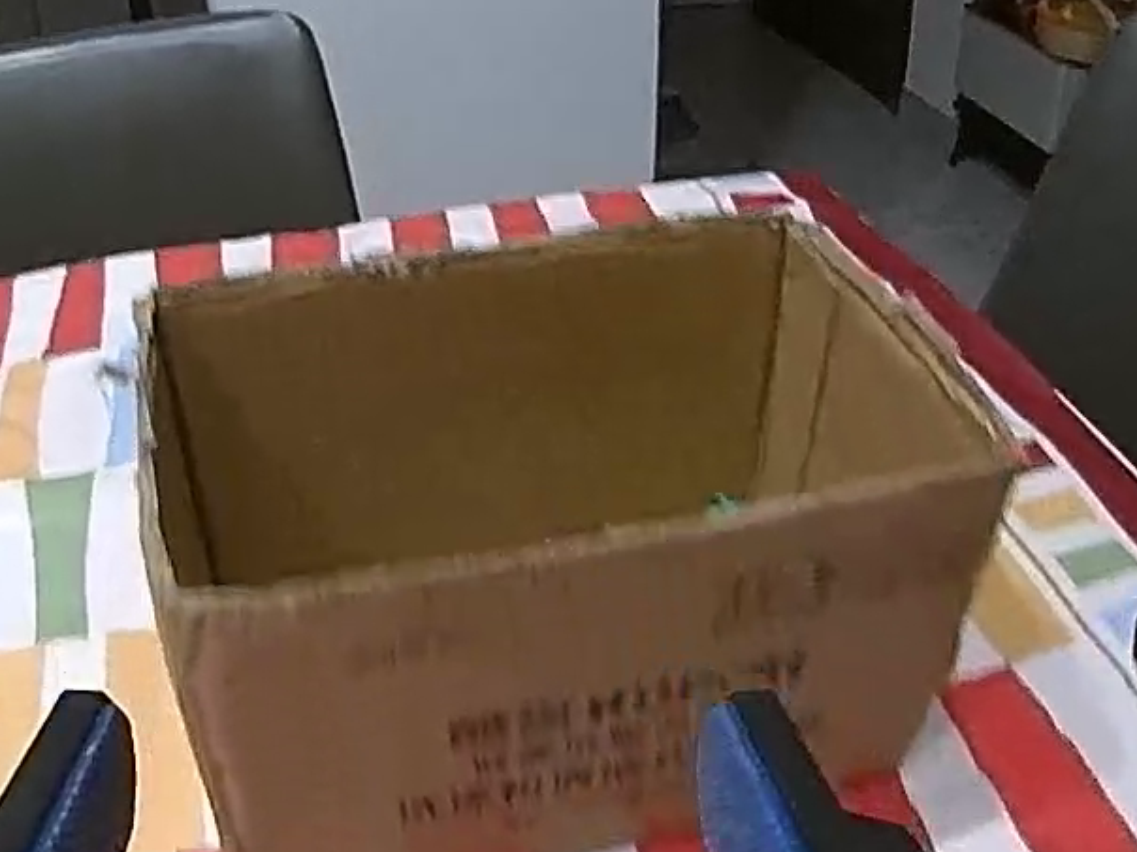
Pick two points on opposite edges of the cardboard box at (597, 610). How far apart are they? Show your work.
Physical span ≈ 19.8 cm
Edge pixels: (532, 242), (637, 833)
Span in pixels = √((637 − 532)² + (833 − 242)²) = 600 px
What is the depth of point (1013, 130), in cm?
231.1
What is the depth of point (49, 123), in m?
0.789
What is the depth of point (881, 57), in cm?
281.9
